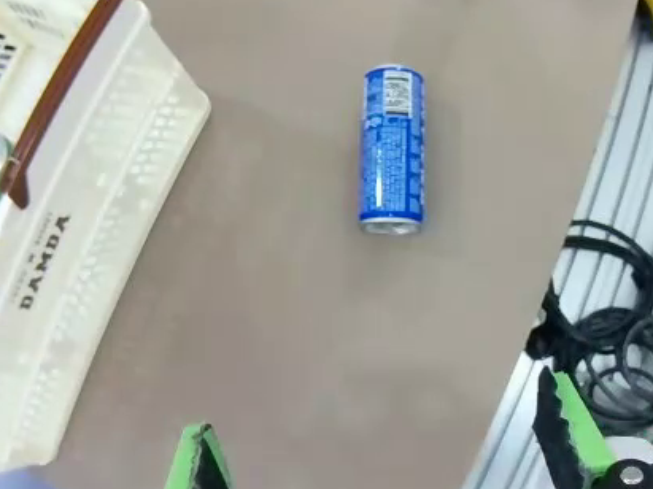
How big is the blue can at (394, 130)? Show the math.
Physical size ≈ 13.3 cm
Endpoints: (391, 234), (396, 66)
Size in pixels = sqrt((396 - 391)^2 + (234 - 66)^2) = 168 px
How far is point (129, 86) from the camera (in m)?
0.345
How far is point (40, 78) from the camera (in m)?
0.514
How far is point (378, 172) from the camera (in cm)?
41.8
